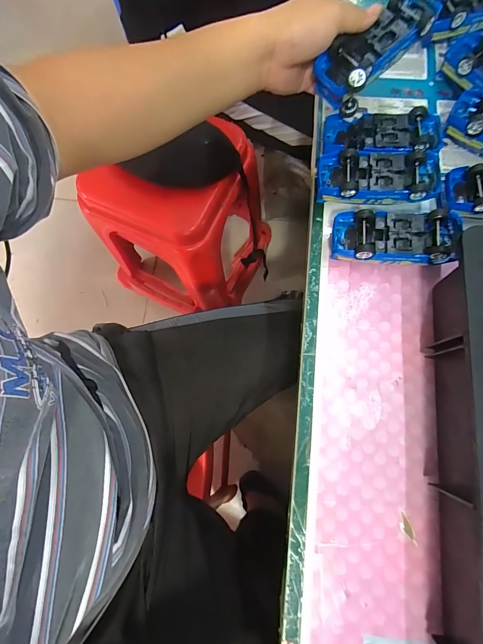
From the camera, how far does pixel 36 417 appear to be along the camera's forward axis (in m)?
0.244

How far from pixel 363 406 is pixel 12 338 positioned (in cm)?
32.7

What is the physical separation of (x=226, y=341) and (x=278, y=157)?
91.2 cm

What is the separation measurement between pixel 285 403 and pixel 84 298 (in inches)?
31.36

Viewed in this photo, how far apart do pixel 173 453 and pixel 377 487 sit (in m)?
0.263

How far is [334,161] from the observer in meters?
0.380

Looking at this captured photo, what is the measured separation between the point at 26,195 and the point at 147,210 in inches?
14.34

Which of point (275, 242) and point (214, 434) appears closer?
point (214, 434)

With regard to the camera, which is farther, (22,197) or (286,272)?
(286,272)

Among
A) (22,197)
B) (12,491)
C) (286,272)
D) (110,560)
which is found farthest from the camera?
(286,272)

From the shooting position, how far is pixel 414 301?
1.217ft

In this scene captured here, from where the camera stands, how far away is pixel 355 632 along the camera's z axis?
291 millimetres

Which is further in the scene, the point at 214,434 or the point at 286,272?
the point at 286,272

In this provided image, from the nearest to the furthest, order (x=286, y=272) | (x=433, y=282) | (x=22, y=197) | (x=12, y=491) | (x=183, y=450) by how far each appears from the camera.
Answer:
(x=12, y=491)
(x=22, y=197)
(x=433, y=282)
(x=183, y=450)
(x=286, y=272)

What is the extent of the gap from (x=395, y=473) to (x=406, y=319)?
0.541ft

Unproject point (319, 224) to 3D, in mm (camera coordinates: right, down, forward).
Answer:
(95, -119, 394)

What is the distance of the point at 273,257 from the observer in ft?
3.923

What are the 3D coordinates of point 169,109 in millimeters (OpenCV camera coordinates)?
(-73, -214, 325)

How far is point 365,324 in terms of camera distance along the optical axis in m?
0.361

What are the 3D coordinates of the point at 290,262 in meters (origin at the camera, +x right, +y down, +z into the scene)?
(0.179, -0.214, 1.166)

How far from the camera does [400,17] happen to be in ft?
1.127

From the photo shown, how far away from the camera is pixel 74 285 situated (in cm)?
113.3

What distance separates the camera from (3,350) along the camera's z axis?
0.230 metres
